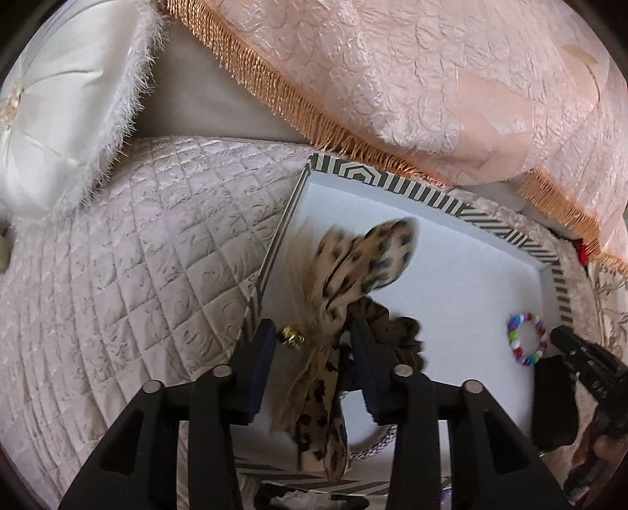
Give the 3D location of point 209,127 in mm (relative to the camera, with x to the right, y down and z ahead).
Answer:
(-147, -191, 277)

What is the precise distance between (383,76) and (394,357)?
0.734ft

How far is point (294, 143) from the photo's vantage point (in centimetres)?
27.7

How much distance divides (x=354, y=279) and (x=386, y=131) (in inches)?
6.12

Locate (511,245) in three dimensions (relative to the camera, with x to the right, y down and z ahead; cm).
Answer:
(22.3, -2.0, 20.6)

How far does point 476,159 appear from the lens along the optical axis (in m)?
0.20

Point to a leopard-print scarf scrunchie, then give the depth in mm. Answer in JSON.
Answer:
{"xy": [365, 251], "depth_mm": 115}

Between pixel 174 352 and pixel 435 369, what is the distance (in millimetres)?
186

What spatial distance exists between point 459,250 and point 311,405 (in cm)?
19.4

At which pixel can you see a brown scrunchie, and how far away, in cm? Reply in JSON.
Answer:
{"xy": [397, 329], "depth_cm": 14.5}

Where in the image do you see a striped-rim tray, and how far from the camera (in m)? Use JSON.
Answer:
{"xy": [397, 184], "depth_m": 0.197}

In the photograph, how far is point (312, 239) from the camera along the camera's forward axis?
0.610 feet

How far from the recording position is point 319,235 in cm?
18.8

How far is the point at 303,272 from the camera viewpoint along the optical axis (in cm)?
16.8

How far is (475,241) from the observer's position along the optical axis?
215 millimetres

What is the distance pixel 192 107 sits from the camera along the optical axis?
25.0 centimetres

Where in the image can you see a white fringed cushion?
(67, 129)

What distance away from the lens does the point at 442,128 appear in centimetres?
17.8

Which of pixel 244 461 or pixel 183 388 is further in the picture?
pixel 244 461

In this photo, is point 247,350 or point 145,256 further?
point 145,256

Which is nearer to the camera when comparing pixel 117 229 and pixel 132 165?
pixel 117 229
